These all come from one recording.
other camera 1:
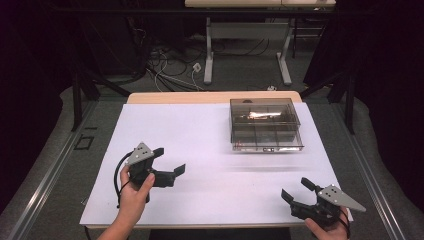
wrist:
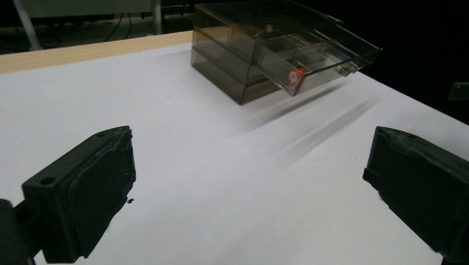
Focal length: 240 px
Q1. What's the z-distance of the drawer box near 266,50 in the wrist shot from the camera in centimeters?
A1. 29.4 centimeters

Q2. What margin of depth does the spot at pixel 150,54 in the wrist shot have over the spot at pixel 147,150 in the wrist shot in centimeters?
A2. 15.8 centimeters

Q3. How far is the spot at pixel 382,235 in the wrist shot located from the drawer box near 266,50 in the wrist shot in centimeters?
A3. 24.1 centimeters

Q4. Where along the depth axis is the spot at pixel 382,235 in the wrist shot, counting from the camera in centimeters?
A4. 24.5 centimeters

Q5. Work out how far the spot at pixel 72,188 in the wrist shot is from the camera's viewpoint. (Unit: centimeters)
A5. 5.9 centimeters

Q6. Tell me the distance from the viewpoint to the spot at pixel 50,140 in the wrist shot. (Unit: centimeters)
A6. 25.2 centimeters

